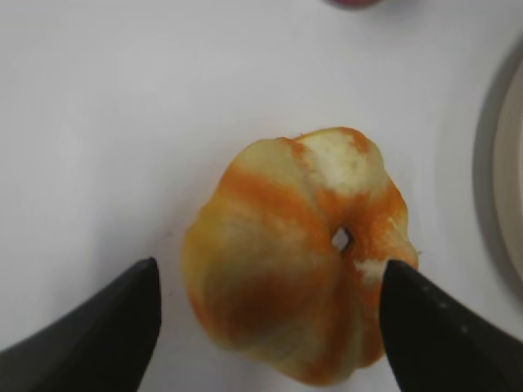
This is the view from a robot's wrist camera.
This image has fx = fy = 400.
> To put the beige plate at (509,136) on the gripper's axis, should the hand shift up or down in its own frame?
up
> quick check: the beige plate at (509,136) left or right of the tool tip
right
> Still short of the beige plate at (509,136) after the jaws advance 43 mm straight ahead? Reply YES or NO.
YES
